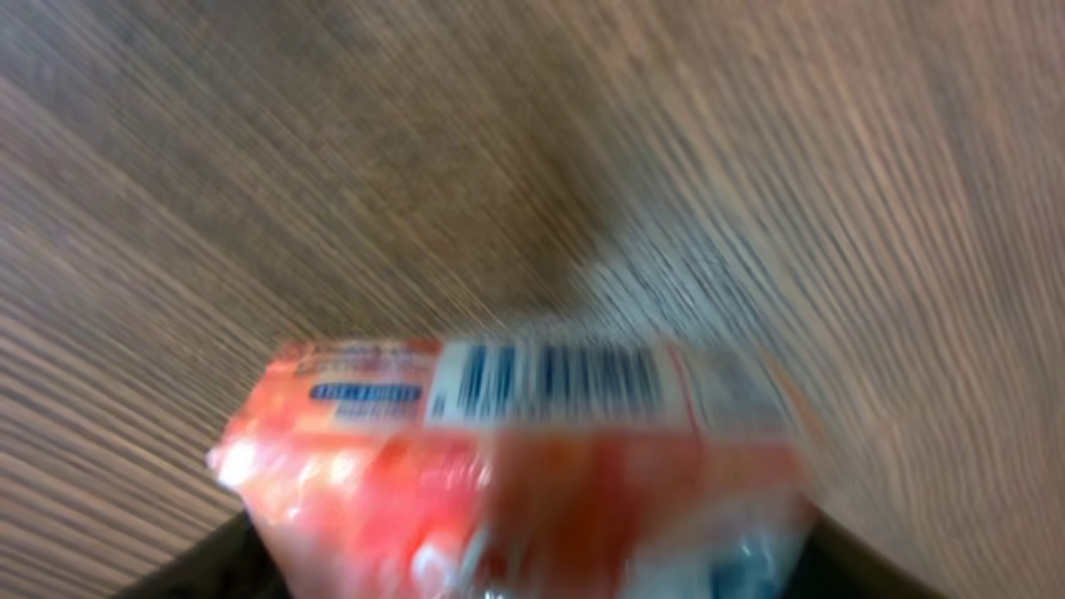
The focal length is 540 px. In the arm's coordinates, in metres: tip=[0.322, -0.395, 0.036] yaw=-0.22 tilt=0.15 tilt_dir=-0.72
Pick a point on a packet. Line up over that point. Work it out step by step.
Packet: pixel (450, 468)
Going straight down, the gripper lands at: (508, 349)
Offset right in the image ≈ -0.012 m
Offset up in the image ≈ 0.021 m (measured parallel to the ground, though from here the point appears below the landing spot)
Image right, in the arm's axes = (cos(yaw), sin(yaw)) = (cos(-0.22), sin(-0.22)) = (0.976, -0.218)
Image up, in the arm's axes = (-sin(yaw), cos(yaw)) = (0.218, 0.976)
Move = offset right × image right + offset up × image up = -0.012 × (0.976, -0.218) + 0.021 × (0.218, 0.976) = (-0.007, 0.023) m
Target = tip + move = (0.322, -0.395) + (-0.007, 0.023) = (0.315, -0.372) m
Length of the move = √((-0.007)² + 0.023²) = 0.024 m
Lined up before moving (within 0.02 m)? 0.024 ≥ 0.02, so no
